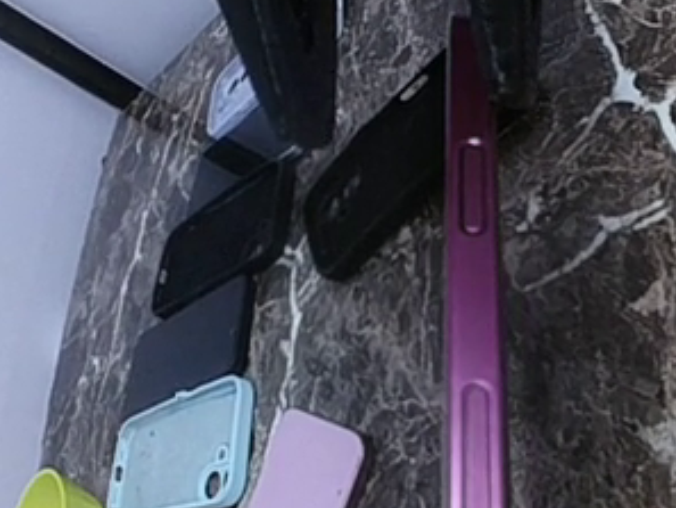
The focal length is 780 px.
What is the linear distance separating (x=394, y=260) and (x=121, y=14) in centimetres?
65.2

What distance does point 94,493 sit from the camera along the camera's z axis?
1.813 ft

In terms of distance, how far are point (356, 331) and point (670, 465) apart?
0.615 feet

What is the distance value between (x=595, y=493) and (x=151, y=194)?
534 millimetres

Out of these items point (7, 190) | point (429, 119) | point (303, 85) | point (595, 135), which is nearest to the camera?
point (303, 85)

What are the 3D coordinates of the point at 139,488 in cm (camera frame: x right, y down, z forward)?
(-13.2, 15.2, 48.8)

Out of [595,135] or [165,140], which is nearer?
[595,135]

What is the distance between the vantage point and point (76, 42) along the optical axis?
93.2 cm

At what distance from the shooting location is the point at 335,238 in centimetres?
42.5

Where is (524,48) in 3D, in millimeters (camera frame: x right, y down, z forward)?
(28, -31, 113)

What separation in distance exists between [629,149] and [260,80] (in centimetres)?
22.2

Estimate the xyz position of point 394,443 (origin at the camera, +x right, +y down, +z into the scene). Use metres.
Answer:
(0.024, 0.083, 0.337)

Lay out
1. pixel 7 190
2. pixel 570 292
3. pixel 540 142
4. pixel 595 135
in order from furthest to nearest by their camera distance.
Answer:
pixel 7 190 > pixel 540 142 > pixel 595 135 > pixel 570 292

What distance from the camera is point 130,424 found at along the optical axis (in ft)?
1.721

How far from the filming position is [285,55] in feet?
0.415

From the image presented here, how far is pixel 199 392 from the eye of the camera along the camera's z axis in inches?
18.27

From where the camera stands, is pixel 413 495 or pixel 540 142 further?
pixel 540 142

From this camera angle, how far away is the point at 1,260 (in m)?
0.767

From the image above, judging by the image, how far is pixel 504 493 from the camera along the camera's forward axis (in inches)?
3.22

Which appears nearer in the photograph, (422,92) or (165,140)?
(422,92)

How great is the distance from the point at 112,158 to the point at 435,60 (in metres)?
0.522

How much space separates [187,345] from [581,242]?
28.8 cm

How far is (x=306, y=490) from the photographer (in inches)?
14.10
